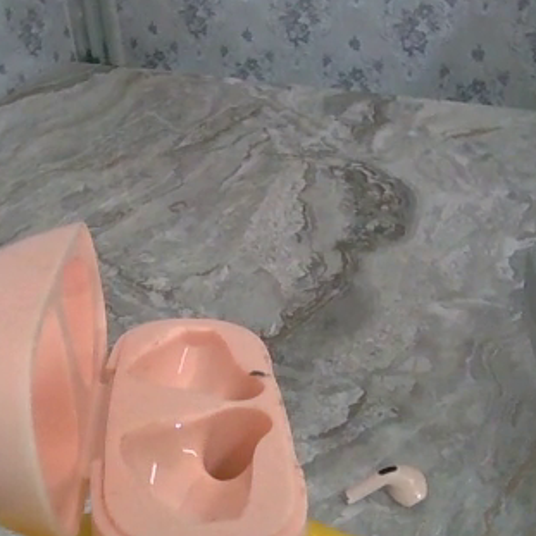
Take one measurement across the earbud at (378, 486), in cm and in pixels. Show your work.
True size: about 2.9 cm
Edges: (352, 486), (426, 486)
Apparent size = 426 - 352 = 74 px
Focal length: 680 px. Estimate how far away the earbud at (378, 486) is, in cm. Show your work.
Depth = focal length * true size / apparent size = 680 * 2.9 / 74 = 26.6 cm
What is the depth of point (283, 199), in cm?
47.0
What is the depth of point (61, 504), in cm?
6.4
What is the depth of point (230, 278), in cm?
40.5
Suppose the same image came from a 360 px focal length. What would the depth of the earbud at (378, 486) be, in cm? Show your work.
Depth = focal length * true size / apparent size = 360 * 2.9 / 74 = 14.1 cm
